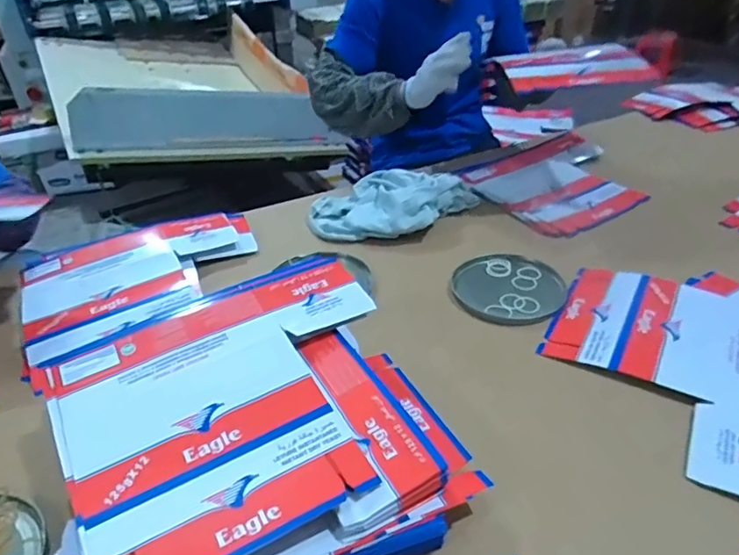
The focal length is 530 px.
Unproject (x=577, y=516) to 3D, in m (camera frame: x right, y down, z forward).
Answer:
(0.281, 0.324, 0.708)

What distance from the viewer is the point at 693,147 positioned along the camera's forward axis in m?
1.320

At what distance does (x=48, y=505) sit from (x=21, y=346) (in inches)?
11.06

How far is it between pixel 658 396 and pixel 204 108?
1.765 metres

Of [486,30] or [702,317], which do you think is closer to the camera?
[702,317]

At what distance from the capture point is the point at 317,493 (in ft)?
1.463

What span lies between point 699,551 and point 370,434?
44.6cm

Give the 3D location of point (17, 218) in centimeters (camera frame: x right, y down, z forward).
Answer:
(-48.6, -8.1, 71.6)

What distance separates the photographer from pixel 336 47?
1.139 metres

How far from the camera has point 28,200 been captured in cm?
74.2

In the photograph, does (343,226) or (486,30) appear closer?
(343,226)

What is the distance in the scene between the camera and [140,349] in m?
0.557

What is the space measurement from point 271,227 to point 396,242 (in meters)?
0.231

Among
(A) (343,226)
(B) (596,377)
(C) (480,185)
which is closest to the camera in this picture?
(B) (596,377)

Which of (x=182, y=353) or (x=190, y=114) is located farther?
(x=190, y=114)

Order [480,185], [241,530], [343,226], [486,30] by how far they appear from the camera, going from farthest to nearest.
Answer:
[486,30]
[480,185]
[343,226]
[241,530]

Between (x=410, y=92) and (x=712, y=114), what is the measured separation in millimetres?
811

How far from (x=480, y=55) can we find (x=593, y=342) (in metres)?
0.836

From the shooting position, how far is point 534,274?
0.825 metres

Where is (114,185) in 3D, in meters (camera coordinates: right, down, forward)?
(-1.221, -0.436, 2.504)

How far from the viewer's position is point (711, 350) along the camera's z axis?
0.663m

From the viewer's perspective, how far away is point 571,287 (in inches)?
31.98

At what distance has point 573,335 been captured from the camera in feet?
2.358
